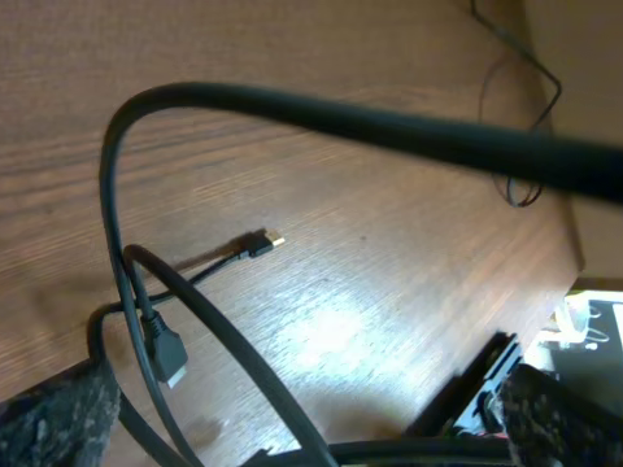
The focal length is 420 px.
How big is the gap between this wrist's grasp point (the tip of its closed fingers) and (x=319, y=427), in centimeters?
28.3

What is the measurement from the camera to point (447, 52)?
53.3 cm

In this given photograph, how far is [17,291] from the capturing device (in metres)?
0.227

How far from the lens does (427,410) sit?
440mm

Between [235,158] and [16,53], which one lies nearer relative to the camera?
[16,53]

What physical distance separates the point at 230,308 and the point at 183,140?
0.404 feet

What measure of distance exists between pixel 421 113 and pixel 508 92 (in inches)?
9.67

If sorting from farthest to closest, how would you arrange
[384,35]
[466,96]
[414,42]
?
[466,96] > [414,42] > [384,35]

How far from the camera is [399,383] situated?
1.363 feet

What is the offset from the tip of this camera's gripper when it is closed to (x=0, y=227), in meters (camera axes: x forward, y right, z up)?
(0.131, -0.167, 0.037)

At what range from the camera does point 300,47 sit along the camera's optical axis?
0.374 meters

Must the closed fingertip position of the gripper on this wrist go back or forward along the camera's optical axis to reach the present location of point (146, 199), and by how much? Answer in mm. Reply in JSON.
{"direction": "forward", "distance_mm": 180}

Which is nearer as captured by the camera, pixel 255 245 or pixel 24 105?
pixel 24 105

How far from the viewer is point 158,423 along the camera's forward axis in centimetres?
26.7

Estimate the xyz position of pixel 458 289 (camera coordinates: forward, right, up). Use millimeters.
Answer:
(497, 175, -67)

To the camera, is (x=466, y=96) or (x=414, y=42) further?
(x=466, y=96)

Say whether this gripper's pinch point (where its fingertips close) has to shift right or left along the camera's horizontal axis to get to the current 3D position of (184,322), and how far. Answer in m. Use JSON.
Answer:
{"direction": "left", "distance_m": 0.086}

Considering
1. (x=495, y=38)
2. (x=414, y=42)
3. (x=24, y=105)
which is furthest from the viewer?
(x=495, y=38)

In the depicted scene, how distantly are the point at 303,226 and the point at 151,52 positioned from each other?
0.170 metres

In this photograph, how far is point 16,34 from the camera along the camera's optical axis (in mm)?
239

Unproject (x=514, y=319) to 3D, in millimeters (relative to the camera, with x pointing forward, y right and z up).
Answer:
(582, 284, -121)

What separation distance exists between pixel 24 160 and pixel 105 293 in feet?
0.287

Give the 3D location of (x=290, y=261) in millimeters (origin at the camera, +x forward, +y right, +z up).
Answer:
(344, -17, -23)

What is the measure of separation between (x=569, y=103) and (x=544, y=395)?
2.615 feet

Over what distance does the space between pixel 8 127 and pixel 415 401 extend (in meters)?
0.409

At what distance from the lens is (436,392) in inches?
17.84

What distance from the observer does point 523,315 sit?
1.968 ft
